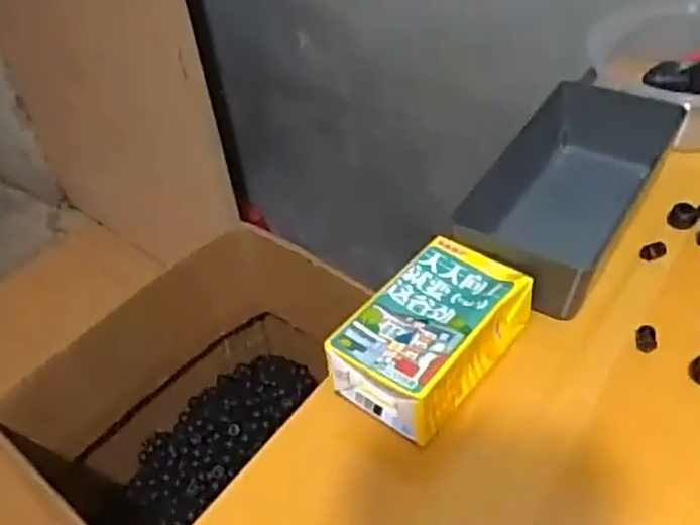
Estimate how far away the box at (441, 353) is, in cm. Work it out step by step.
Opposite edges: (493, 259), (362, 410)
Real size ≈ 11.0 cm
Size in pixels = √((493 − 362)² + (410 − 259)²) = 200 px
Focal length ≈ 740 px
Depth = focal length × real size ÷ size in pixels = 740 × 11.0 ÷ 200 = 40.7 cm
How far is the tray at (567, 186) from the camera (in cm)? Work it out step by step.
Opposite edges: (656, 98), (535, 310)
Real size ≈ 15.9 cm
Size in pixels = √((656 − 535)² + (310 − 98)²) = 244 px
Depth = focal length × real size ÷ size in pixels = 740 × 15.9 ÷ 244 = 48.2 cm
